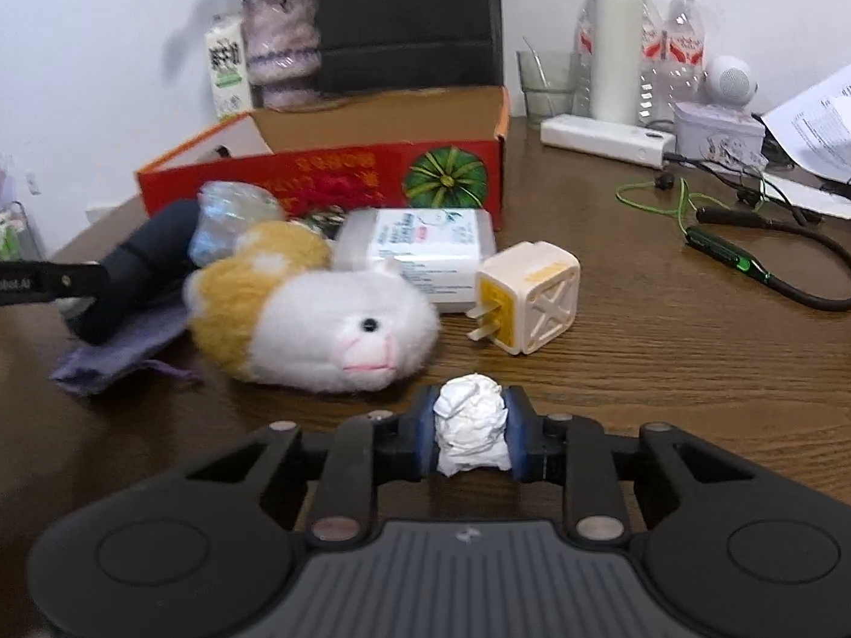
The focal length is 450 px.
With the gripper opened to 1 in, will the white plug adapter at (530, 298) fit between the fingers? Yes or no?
No
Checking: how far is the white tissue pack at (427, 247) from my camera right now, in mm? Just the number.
222
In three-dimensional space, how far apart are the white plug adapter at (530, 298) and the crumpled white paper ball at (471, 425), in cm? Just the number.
8.6
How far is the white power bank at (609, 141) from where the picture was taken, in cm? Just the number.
45.2
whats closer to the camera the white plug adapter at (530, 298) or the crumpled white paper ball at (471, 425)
crumpled white paper ball
